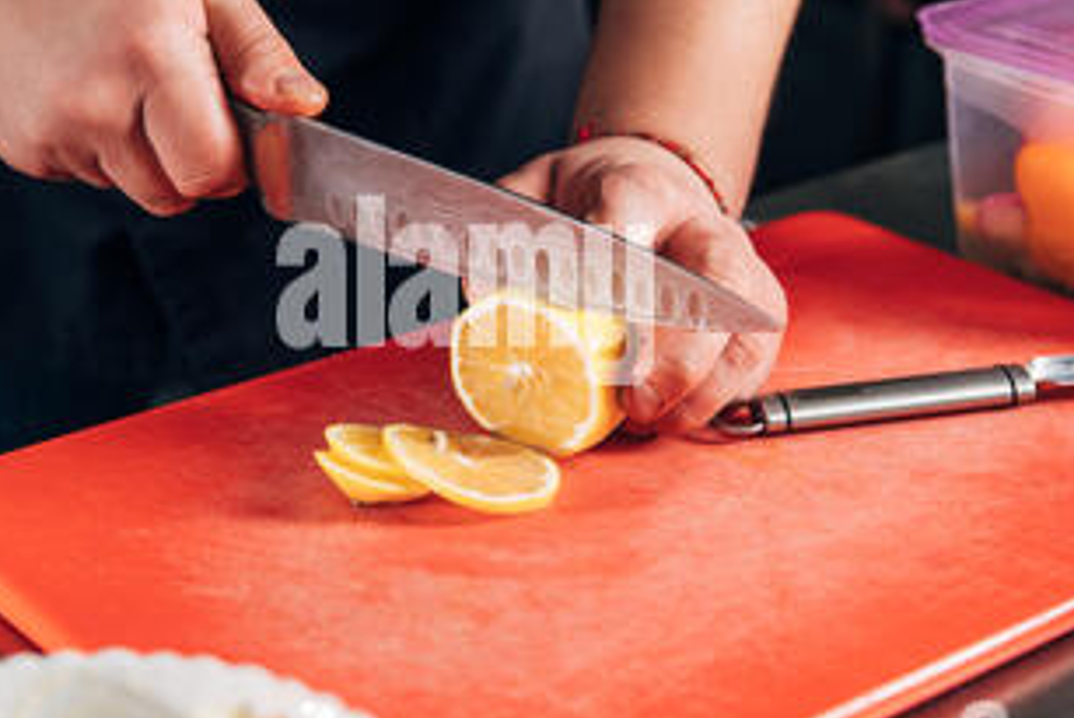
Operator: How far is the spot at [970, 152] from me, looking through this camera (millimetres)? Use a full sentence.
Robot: Along the camera's viewing axis, the spot at [970, 152] is 1118 mm out.
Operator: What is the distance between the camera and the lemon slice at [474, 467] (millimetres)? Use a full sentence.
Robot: The lemon slice at [474, 467] appears at a camera distance of 904 mm.
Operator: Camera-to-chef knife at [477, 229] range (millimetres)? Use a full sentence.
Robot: The chef knife at [477, 229] sits 913 mm from the camera.
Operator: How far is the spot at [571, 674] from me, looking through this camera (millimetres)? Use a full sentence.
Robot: From where the picture was taken, the spot at [571, 674] is about 816 mm away.
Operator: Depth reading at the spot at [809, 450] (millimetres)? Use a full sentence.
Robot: In this image, the depth of the spot at [809, 450] is roughly 938 mm.
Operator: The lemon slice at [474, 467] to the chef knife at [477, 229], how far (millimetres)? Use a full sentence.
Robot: The distance from the lemon slice at [474, 467] to the chef knife at [477, 229] is 85 mm.
